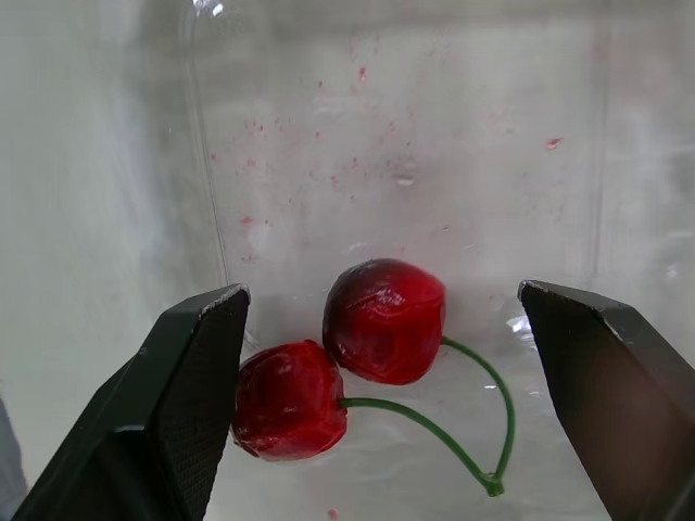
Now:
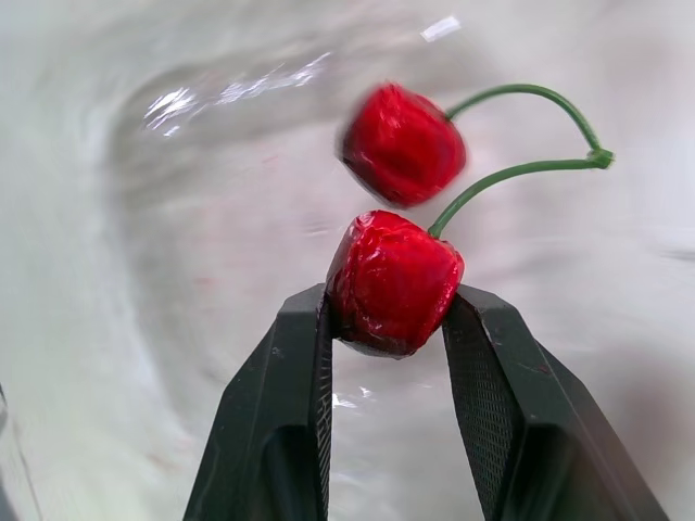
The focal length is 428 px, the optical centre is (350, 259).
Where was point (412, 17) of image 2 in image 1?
out of view
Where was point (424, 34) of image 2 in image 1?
out of view
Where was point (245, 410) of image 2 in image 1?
on the gripper
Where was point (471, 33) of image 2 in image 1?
out of view
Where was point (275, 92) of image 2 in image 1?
out of view
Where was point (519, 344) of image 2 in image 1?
on the gripper
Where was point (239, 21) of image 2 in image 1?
out of view
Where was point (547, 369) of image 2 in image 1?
on the gripper
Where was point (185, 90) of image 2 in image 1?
out of view
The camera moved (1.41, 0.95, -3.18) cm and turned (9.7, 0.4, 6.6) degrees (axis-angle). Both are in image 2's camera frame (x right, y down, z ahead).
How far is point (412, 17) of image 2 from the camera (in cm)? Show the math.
In image 1: out of view, so can't triangulate
Depth by eye ≈ 13.1 cm
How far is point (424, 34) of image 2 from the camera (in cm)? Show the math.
In image 1: out of view, so can't triangulate
Depth by eye ≈ 13.2 cm
